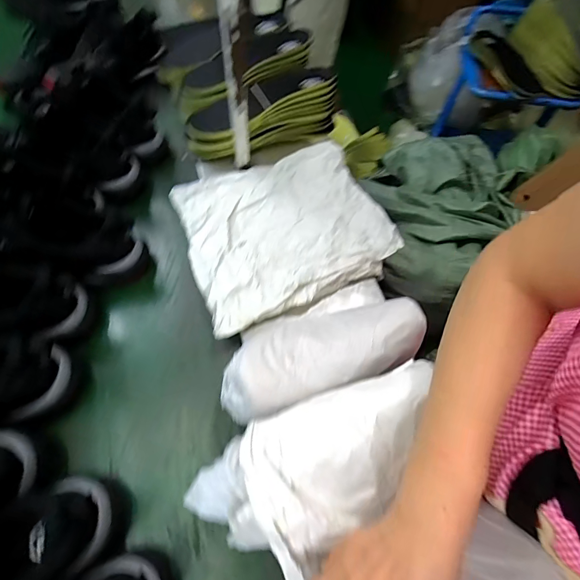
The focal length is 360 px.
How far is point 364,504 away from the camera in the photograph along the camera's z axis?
0.337m

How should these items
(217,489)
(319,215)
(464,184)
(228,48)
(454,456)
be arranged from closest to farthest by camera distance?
1. (454,456)
2. (217,489)
3. (228,48)
4. (319,215)
5. (464,184)

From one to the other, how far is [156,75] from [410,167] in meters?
0.751

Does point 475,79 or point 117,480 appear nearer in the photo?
point 117,480

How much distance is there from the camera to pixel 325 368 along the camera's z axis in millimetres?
388

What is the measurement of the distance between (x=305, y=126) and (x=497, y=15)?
97.2 centimetres

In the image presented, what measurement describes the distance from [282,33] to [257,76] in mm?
100

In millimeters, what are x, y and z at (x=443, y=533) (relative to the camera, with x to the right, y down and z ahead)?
(104, 166, 248)

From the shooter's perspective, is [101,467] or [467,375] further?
[101,467]

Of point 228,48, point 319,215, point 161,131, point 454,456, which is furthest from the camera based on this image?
point 161,131

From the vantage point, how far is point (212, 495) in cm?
35.9

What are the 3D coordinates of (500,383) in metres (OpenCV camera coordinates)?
(0.153, 0.067, 0.264)

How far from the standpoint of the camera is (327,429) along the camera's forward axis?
0.348 meters

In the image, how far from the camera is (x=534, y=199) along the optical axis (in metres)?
0.907

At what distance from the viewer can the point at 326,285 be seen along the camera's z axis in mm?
564

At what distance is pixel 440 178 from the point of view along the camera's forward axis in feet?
3.558

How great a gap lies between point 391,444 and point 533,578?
0.155 m

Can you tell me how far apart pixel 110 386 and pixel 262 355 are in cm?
29.3

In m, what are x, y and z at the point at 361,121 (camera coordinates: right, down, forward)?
(0.389, -0.920, 1.983)

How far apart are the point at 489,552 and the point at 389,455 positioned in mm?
122

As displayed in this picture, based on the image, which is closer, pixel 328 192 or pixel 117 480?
pixel 117 480

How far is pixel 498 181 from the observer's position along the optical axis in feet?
3.291

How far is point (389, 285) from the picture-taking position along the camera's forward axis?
83.4 cm
